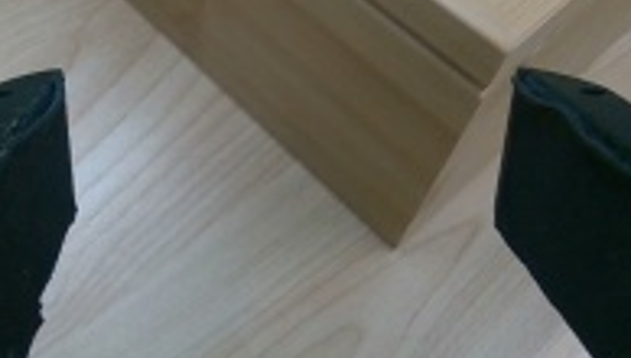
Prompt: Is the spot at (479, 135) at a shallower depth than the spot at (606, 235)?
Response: No

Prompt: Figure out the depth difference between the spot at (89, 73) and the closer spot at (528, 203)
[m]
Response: 0.113 meters

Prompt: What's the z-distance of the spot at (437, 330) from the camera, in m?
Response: 0.194 meters

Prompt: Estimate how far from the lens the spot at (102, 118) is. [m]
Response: 0.210 meters

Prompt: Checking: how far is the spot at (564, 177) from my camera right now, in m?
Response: 0.095 meters

